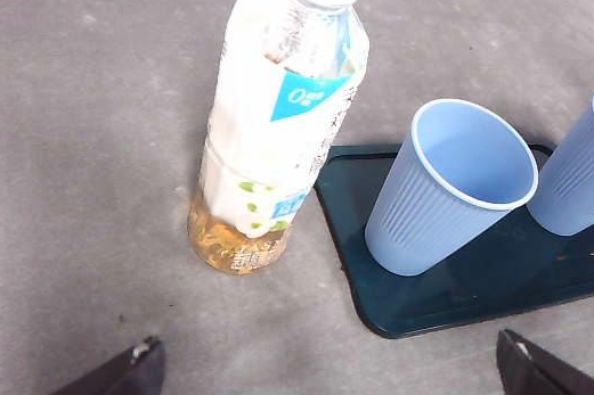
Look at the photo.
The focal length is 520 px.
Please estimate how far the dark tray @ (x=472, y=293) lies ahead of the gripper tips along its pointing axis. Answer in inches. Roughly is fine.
9 inches

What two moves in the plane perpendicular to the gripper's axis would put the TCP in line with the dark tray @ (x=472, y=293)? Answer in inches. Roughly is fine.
Right: 4 inches, down: 4 inches

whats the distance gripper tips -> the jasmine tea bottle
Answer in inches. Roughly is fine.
5 inches

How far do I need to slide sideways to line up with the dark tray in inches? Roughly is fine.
Right: 4 inches

